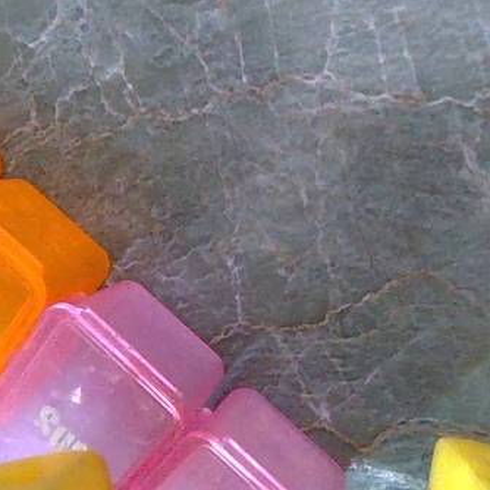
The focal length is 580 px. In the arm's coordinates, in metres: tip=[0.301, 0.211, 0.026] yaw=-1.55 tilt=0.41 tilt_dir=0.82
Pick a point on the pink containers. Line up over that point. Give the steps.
Pink containers: at (103, 380)
Where the gripper would land: (264, 466)
Error right in the image ≈ -0.023 m
Error up in the image ≈ 0.015 m
Image right, in the arm's axes = (cos(yaw), sin(yaw)) = (cos(-1.55), sin(-1.55)) = (0.021, -1.000)
Image up, in the arm's axes = (-sin(yaw), cos(yaw)) = (1.000, 0.021)
Move = error right × image right + error up × image up = -0.023 × (0.021, -1.000) + 0.015 × (1.000, 0.021) = (0.015, 0.023) m
Target = tip + move = (0.301, 0.211) + (0.015, 0.023) = (0.316, 0.234) m
Length of the move = √(0.015² + 0.023²) = 0.027 m
Lined up before the move (within 0.02 m)? 0.027 ≥ 0.02, so no
